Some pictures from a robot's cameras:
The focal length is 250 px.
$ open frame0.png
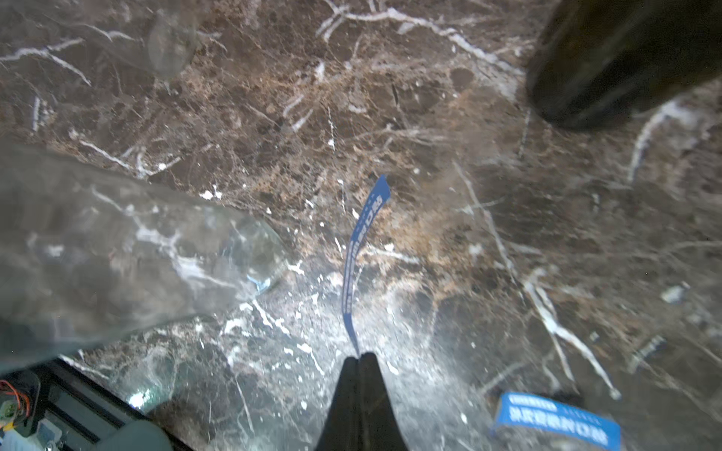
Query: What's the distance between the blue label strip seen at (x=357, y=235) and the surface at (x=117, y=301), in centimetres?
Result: 26.9
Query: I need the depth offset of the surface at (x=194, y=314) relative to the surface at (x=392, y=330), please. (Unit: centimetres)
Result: 4.6
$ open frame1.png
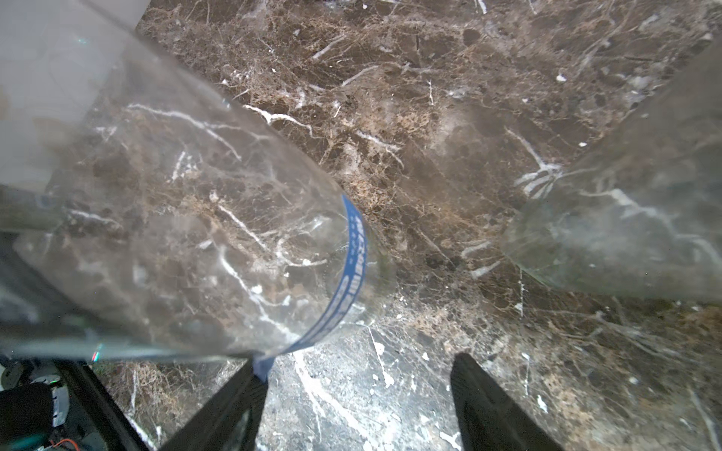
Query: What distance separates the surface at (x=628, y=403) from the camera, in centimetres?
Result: 16.1
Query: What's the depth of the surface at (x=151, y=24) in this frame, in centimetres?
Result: 38.0
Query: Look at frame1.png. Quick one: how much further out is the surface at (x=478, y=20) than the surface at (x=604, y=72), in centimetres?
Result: 3.7
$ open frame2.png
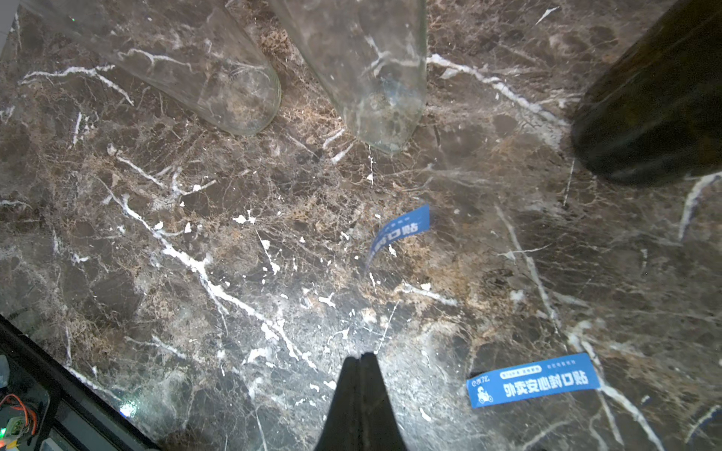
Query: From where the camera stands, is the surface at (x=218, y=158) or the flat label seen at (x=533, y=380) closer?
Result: flat label seen at (x=533, y=380)
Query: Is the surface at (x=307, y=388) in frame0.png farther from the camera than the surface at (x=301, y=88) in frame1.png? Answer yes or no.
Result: no
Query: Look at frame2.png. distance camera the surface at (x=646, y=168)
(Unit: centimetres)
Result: 14.0
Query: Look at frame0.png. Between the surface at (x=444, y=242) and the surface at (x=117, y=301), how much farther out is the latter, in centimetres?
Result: 7.9
